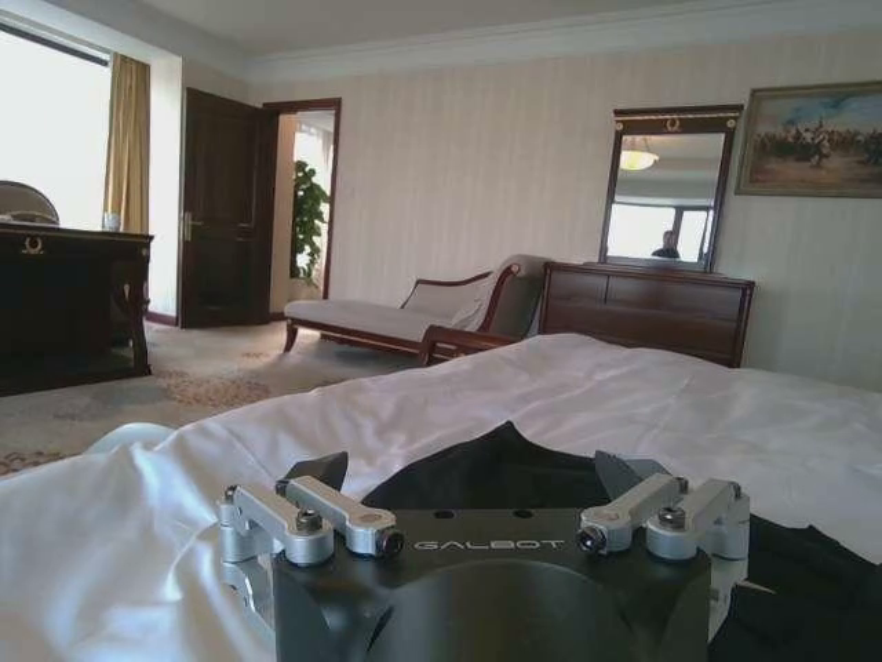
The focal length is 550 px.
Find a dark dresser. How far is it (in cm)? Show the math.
Pixel: (691, 313)
Edges: (545, 288), (745, 324)
Span in pixels = sqrt((745 - 545)^2 + (324 - 288)^2) = 203 px
Real span: about 107.9 cm
Distance = focal length * real span / span in pixels = 550 * 107.9 / 203 = 292.3 cm
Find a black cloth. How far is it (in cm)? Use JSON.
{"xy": [822, 614], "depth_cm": 40.2}
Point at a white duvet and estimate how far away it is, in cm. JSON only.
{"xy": [108, 544], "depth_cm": 40.9}
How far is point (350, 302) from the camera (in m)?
4.188
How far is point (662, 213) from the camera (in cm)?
328.3
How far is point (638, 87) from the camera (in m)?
3.307
